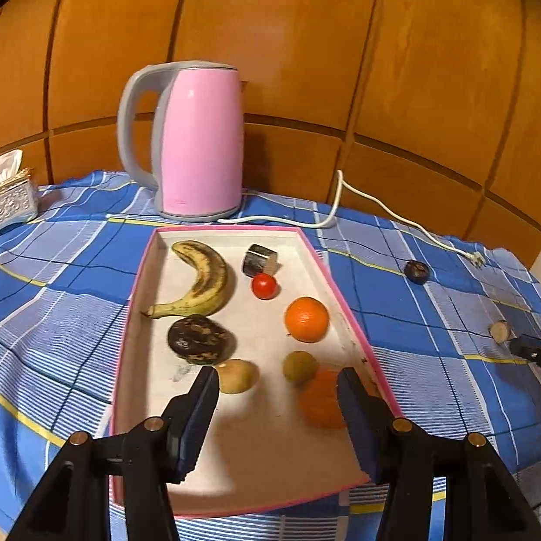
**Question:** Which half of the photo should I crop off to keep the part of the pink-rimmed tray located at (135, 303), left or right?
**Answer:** right

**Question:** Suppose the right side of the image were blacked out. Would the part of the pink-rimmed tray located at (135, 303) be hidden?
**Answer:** no

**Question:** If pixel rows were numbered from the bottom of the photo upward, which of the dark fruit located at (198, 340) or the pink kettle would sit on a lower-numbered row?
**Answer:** the dark fruit

